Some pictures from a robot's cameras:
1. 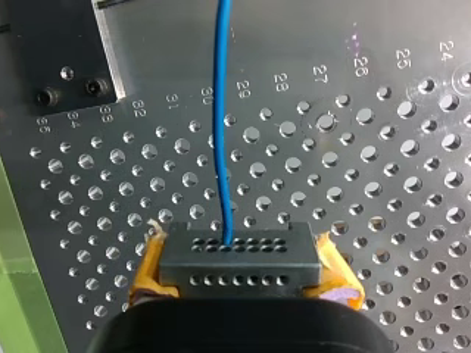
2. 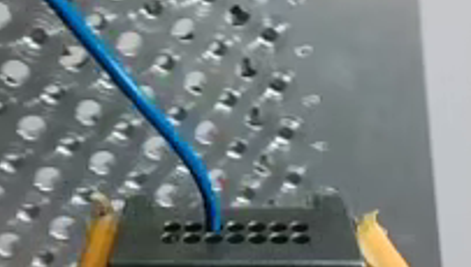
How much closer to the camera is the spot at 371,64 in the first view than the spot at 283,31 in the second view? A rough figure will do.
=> 36 mm
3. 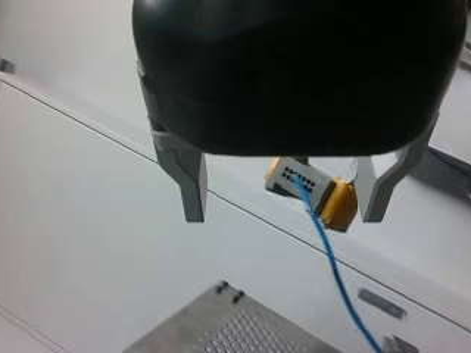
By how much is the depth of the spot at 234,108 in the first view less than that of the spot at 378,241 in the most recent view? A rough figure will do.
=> 1089 mm
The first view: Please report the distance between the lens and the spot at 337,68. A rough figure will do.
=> approximately 226 mm
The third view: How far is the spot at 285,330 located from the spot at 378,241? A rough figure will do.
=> approximately 759 mm
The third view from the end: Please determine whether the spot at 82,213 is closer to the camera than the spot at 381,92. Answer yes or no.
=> no
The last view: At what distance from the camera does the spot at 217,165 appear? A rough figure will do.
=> approximately 1454 mm
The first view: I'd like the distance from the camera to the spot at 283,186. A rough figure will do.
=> approximately 249 mm
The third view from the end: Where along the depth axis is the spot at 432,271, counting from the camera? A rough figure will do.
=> approximately 249 mm
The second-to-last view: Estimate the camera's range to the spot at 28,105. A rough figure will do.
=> approximately 240 mm
